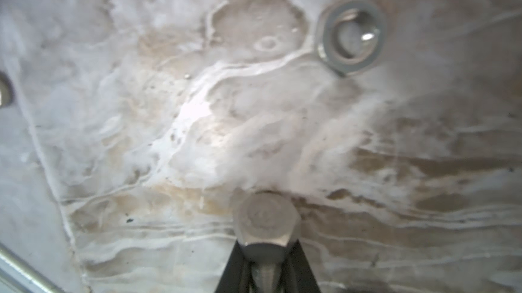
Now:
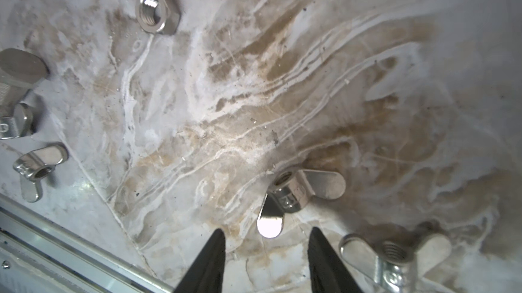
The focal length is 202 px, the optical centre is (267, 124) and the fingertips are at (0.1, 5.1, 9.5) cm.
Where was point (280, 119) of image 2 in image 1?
[395, 248]
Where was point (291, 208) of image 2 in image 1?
out of view
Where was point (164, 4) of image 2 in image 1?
[376, 42]
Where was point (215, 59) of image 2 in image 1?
[372, 145]
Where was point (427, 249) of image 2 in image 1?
out of view
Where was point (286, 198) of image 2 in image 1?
out of view
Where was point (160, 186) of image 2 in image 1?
[177, 229]
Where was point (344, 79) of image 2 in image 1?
[486, 252]
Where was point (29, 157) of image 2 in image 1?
out of view
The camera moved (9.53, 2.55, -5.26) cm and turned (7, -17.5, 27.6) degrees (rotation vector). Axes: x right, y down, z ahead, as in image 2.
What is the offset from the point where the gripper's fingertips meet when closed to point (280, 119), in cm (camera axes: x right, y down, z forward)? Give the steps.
Same point in image 1: (395, 248)
Lens distortion: small
With the camera's turn undone = (395, 248) rotated by (-7, 17.5, -27.6) degrees = (605, 210)
Parallax in x = 605 - 280 = 325 px
Pixels from centre = 605 - 267 = 338 px
Depth = (focal length * move right - pixels from centre * move ahead) / parallax = (202 * 9.53 - 338 * (-5.26)) / 325 = (1925.06 - (-1777.88)) / 325 = 3702.94 / 325 = 11.4 cm
Right of the camera = (x - centre x) * depth / focal length = (280 - 267) * 11.4 / 202 = 0.7 cm
Down from the camera = (y - centre y) * depth / focal length = (119 - 124) * 11.4 / 202 = -0.3 cm
Offset = (right, down, depth) - fingertips = (0.7, -0.3, 11.4) - (0.1, 5.1, 9.5) = (0.6, -5.4, 1.9) cm
Between the fingers? no
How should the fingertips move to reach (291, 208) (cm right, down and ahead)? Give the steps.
Same point in image 1: out of view, so can't triangulate
Depth by eye ~ 11.1 cm
Right of the camera ~ 1.3 cm
Down from the camera ~ 4.3 cm
Offset = (right, down, depth) - fingertips = (1.3, 4.3, 11.1) - (0.1, 5.1, 9.5) = (1.2, -0.8, 1.6) cm
Between the fingers? no
